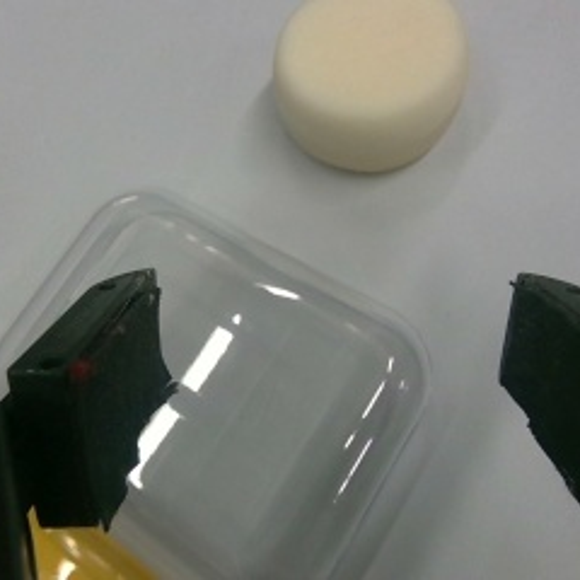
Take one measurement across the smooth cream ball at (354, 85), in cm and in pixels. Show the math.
Real size ≈ 6.3 cm
Edge pixels: (274, 85), (465, 85)
Apparent size = 465 - 274 = 191 px
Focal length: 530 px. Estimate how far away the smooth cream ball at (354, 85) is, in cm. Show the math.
Depth = focal length · real size / apparent size = 530 · 6.3 / 191 = 17.5 cm
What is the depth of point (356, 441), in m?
0.17
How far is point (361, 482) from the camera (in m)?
0.16
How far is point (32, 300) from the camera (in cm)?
20.7
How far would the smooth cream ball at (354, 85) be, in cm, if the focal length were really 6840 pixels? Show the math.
Depth = focal length · real size / apparent size = 6840 · 6.3 / 191 = 225.6 cm
